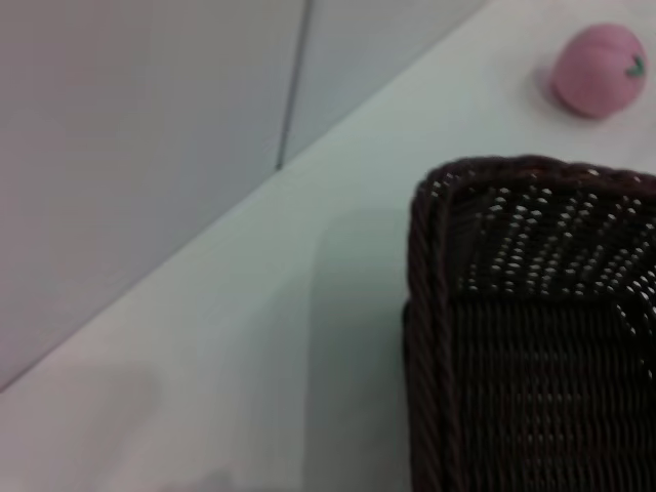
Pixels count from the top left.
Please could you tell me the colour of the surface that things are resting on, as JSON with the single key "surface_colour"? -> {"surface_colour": "white"}
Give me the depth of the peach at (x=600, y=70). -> 46.0 cm.
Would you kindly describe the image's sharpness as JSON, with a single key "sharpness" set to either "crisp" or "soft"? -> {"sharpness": "soft"}
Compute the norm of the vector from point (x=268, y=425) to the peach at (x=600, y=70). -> 34.6 cm.
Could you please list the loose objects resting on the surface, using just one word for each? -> Basket, peach
